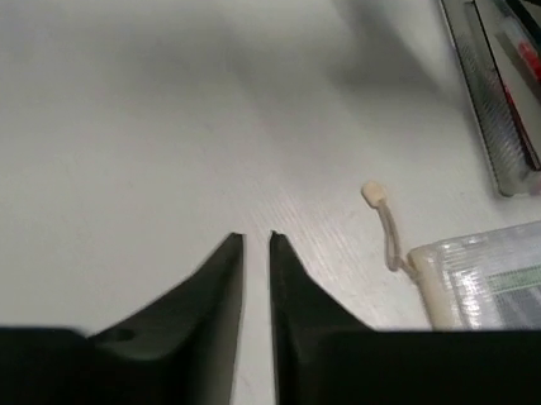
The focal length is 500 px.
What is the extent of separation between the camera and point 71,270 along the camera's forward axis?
0.361 meters

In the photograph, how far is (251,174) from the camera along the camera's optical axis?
0.393 meters

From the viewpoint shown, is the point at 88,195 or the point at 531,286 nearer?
the point at 531,286

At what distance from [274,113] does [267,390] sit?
21.7 cm

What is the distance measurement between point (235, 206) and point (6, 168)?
0.609 feet

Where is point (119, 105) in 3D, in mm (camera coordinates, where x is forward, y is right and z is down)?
(419, -127, -82)

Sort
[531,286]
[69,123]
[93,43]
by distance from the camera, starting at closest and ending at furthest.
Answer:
[531,286], [69,123], [93,43]

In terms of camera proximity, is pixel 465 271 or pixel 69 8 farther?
pixel 69 8

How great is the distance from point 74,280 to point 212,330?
0.304m

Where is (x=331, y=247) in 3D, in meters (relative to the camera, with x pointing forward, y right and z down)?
(0.368, 0.045, 0.033)

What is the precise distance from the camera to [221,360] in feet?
0.332

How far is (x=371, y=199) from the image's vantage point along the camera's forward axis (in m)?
0.382

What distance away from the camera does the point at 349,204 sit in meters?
0.382

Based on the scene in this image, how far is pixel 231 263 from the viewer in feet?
0.392

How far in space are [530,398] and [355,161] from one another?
372mm

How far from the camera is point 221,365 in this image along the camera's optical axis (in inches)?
4.00

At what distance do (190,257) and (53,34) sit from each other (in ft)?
0.832

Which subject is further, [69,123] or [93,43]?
[93,43]

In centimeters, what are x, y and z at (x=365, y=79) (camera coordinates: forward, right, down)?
(43.0, 8.3, -10.8)

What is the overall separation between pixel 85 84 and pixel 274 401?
0.302 meters

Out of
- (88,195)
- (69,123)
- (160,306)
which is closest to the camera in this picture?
(160,306)

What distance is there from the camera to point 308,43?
446mm

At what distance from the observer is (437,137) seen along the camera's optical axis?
40.6cm
